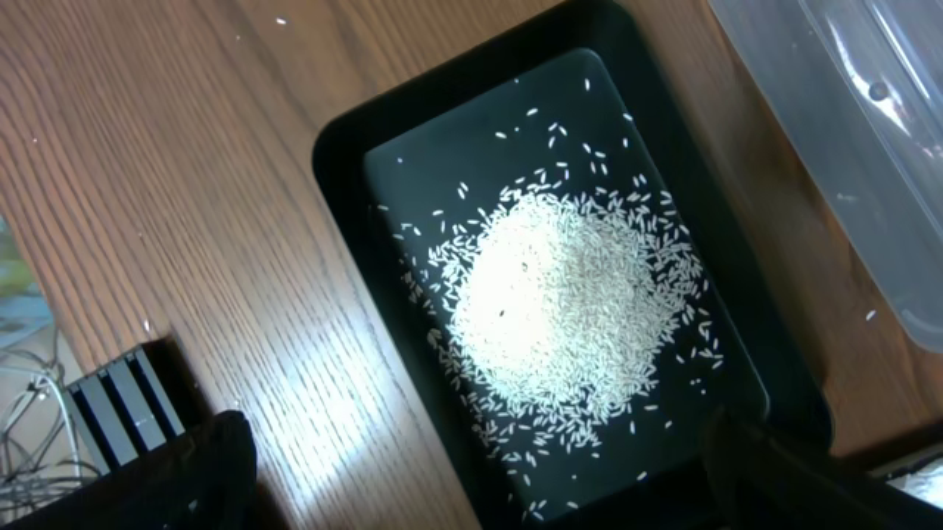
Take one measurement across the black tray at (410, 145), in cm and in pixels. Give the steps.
Actual span ≈ 19.7 cm
Edge pixels: (410, 373), (731, 217)
Span in the image = √((731 − 410)² + (373 − 217)²) = 357 px
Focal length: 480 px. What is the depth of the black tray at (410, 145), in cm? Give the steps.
Depth = focal length × actual span / span in the image = 480 × 19.7 / 357 = 26.5 cm
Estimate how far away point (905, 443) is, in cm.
27.3
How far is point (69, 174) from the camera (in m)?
0.304
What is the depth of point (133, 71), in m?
0.302
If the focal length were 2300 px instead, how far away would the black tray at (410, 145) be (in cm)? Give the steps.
Depth = focal length × actual span / span in the image = 2300 × 19.7 / 357 = 126.9 cm
